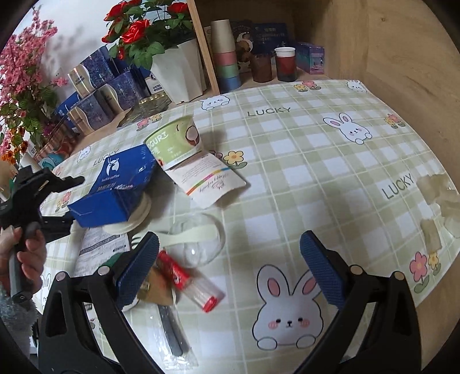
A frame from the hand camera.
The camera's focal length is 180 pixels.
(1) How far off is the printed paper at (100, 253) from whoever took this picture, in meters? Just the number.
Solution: 0.175
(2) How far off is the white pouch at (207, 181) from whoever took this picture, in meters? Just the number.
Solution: 0.215
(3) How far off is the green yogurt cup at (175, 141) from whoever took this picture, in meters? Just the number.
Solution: 0.217
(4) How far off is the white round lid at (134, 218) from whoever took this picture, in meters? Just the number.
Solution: 0.204
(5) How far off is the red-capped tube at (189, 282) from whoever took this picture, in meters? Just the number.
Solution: 0.160
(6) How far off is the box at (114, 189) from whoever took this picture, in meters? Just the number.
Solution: 0.168
